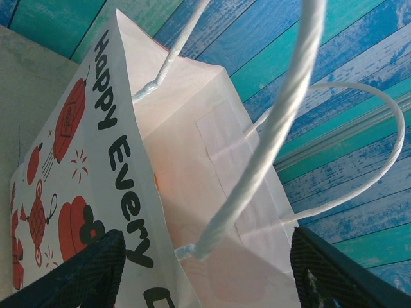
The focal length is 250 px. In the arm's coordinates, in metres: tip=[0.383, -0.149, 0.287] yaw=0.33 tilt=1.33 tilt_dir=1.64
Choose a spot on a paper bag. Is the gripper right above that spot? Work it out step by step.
Paper bag: at (192, 147)
Where the gripper would land: (179, 253)
Gap right in the picture ≈ 0.056 m
Gap up in the picture ≈ 0.139 m
Picture right, in the arm's axes = (cos(yaw), sin(yaw)) = (cos(0.33), sin(0.33)) = (0.946, 0.324)
Picture up, in the arm's axes = (-sin(yaw), cos(yaw)) = (-0.324, 0.946)
Move = gap right × picture right + gap up × picture up = 0.056 × (0.946, 0.324) + 0.139 × (-0.324, 0.946) = (0.008, 0.150) m
New position = tip + move = (0.383, -0.149) + (0.008, 0.150) = (0.391, 0.001) m
Distance to move = √(0.008² + 0.150²) = 0.150 m
Lined up (within 0.02 m)? 0.150 ≥ 0.02, so no
